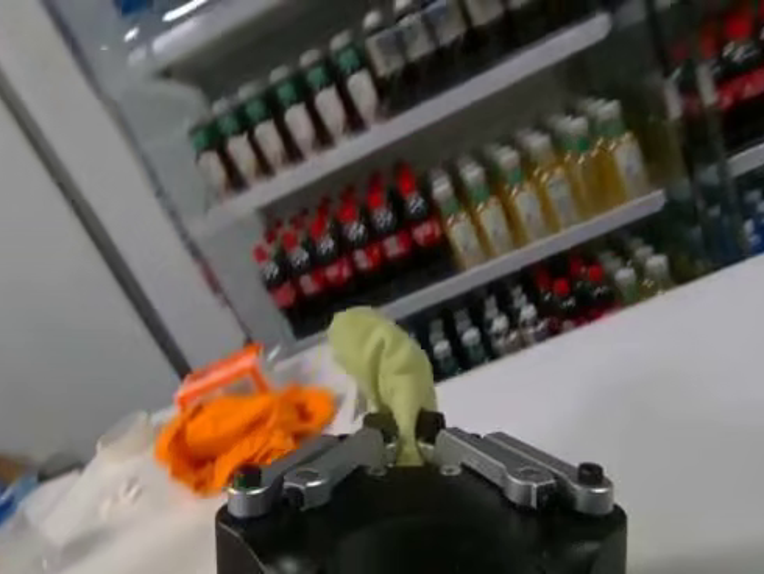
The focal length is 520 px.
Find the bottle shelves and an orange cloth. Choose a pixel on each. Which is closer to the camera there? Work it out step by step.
Bottle shelves: at (498, 187), depth ≈ 112.0 cm
Orange cloth: at (242, 431), depth ≈ 71.1 cm
Depths: 71.1 < 112.0
Answer: orange cloth
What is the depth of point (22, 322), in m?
1.925
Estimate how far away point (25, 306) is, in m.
1.903
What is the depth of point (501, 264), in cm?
110.8
